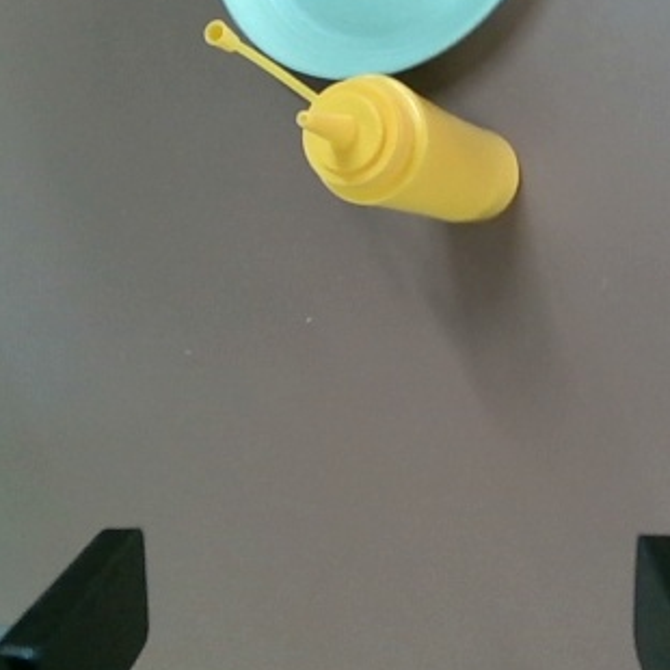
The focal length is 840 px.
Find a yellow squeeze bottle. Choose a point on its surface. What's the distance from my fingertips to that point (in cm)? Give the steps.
Where the fingertips would meet: at (397, 552), depth ≈ 16.4 cm
Yellow squeeze bottle: at (383, 148), depth ≈ 29.1 cm
Forward = object depth − fingertip depth = 29.1 − 16.4 = 12.7 cm
Right of the fingertips ≈ -1.3 cm
Down from the fingertips ≈ -9.4 cm
Straight-line distance = √(forward² + right² + down²) = √(12.7² + (-1.3)² + (-9.4)²) = 15.9 cm
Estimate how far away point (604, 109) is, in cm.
40.9
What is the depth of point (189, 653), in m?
0.474
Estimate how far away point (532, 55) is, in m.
0.425
